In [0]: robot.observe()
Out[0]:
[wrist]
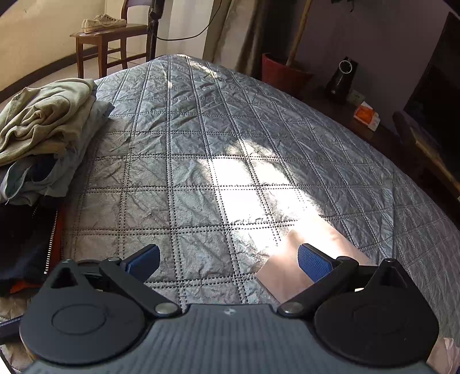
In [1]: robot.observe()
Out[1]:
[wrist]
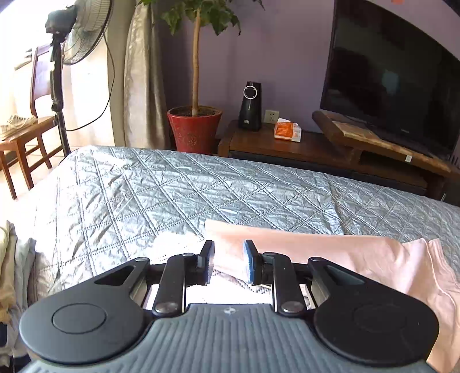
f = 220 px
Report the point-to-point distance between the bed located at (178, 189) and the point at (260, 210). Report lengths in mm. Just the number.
145
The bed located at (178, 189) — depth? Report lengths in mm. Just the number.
369
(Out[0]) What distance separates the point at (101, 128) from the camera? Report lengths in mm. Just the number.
258
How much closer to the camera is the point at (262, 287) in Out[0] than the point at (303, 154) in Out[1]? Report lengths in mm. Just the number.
697
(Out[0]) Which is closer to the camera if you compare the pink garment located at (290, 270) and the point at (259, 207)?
pink garment located at (290, 270)
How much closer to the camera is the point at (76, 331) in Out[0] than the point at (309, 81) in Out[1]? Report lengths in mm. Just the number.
1005
